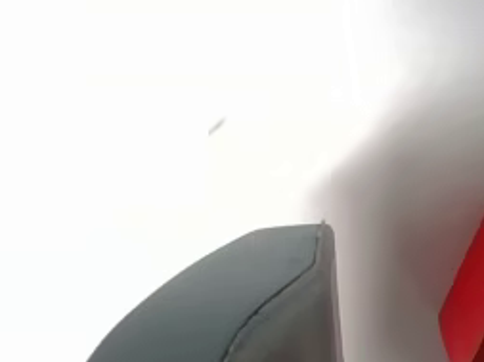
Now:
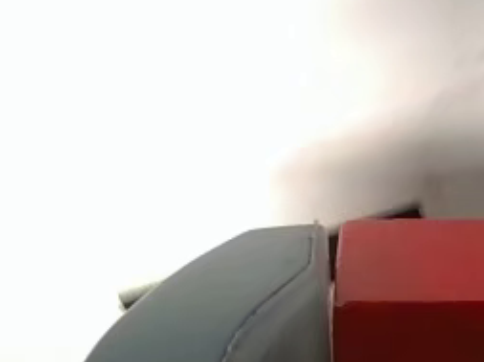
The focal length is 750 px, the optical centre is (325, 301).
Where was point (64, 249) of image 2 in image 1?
out of view
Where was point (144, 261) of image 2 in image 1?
out of view
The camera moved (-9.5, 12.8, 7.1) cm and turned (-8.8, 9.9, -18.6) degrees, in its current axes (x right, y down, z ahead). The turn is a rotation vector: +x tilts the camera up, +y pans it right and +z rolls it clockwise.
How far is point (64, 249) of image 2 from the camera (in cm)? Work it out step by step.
Same point in image 1: out of view, so can't triangulate
Depth ≈ 22.3 cm
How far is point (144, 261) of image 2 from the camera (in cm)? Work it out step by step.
Same point in image 1: out of view, so can't triangulate
Depth ≈ 22.5 cm
